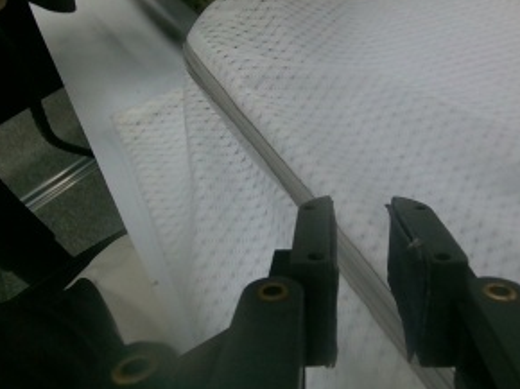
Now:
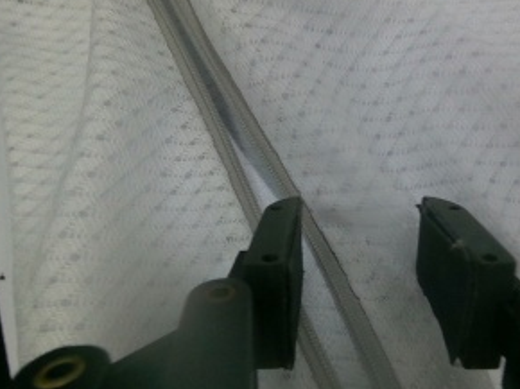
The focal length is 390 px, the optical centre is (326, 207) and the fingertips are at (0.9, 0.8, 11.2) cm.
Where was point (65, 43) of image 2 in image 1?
[169, 143]
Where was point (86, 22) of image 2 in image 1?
[179, 127]
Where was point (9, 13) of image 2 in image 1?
[132, 132]
